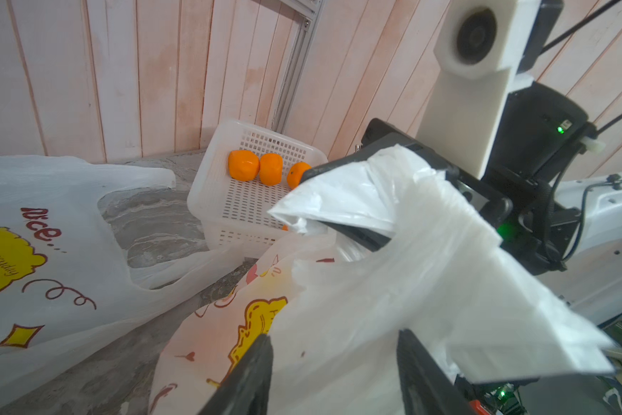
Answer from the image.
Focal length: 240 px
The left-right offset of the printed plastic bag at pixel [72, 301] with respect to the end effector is 28.4 centimetres to the left.
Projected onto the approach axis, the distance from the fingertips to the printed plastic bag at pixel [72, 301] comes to 12.4 centimetres.
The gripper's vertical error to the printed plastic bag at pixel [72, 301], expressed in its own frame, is 11.4 centimetres down.
